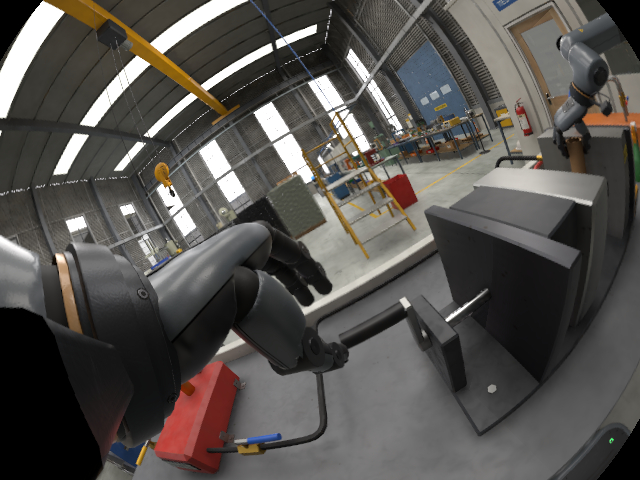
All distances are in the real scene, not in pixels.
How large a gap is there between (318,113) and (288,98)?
2744 millimetres

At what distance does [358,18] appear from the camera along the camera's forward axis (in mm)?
7655

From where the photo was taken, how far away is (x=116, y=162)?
1090.2 centimetres

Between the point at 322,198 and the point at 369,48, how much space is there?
9485 millimetres

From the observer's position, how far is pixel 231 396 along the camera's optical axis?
1.835 feet

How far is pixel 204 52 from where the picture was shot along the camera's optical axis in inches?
310.03

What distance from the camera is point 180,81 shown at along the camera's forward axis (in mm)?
7470

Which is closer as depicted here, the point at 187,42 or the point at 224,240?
the point at 224,240

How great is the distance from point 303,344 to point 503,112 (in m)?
8.14

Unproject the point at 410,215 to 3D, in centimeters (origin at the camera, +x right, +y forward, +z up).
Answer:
(148.3, 339.8, 40.1)

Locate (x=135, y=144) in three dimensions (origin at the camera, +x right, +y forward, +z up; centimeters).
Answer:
(-1357.7, 1115.0, 702.8)

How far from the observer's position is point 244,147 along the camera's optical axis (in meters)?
15.31

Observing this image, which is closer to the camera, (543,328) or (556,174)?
(543,328)

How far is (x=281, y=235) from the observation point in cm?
14.7

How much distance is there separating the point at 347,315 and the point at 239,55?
633.11 inches

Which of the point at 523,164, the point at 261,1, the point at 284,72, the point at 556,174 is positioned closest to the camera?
the point at 556,174

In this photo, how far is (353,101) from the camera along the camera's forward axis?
14670mm

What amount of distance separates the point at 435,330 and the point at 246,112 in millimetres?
18964

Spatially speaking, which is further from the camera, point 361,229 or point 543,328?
point 361,229

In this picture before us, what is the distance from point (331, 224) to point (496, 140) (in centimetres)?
532.6

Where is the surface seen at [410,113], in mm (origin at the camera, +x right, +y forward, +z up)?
(5063, 10243, 7078)

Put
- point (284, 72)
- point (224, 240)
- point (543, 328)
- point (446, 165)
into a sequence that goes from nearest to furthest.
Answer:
point (224, 240), point (543, 328), point (446, 165), point (284, 72)

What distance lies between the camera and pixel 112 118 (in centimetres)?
712.1
